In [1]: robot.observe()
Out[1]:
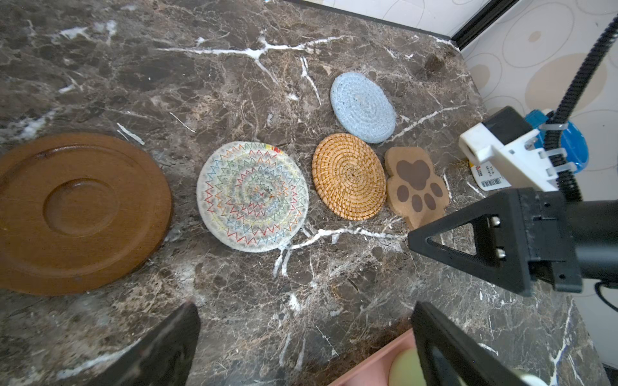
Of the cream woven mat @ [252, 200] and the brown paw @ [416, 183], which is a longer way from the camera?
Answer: the brown paw
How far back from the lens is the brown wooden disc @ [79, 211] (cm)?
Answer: roughly 15.5 centimeters
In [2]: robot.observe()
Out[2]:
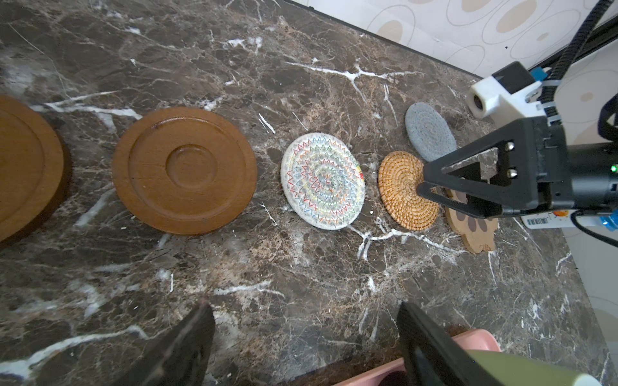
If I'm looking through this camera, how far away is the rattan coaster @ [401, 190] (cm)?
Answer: roughly 28.8 centimeters
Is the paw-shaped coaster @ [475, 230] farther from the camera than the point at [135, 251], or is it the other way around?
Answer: the paw-shaped coaster @ [475, 230]
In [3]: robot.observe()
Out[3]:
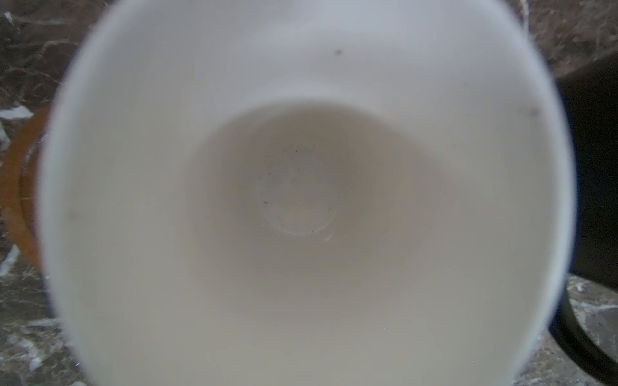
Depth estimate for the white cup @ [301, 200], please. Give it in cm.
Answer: roughly 12.9 centimeters
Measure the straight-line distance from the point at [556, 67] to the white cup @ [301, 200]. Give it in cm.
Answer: roughly 20.4 centimeters
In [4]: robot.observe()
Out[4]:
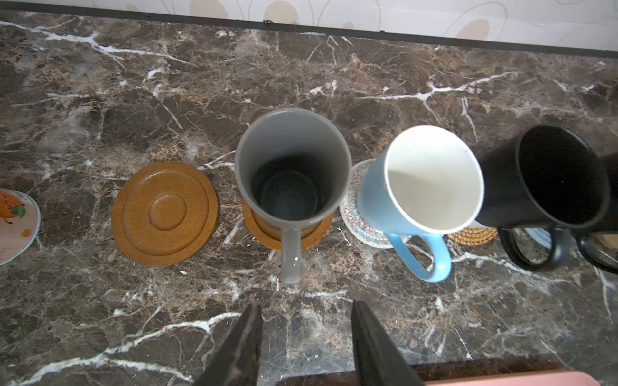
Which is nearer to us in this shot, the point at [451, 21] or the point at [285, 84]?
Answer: the point at [285, 84]
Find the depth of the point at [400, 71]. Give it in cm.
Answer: roughly 33.2 centimeters
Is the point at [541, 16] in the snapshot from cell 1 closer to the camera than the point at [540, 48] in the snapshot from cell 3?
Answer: no
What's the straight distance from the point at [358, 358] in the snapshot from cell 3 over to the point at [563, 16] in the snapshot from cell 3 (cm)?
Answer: roughly 24.9 centimeters
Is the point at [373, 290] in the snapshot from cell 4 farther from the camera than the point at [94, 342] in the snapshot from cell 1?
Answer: yes
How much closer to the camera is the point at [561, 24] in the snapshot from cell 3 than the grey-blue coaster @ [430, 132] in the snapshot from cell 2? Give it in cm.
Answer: 19.8 centimeters
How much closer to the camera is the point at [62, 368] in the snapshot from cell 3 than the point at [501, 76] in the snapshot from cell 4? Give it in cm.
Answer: 21.1 centimeters
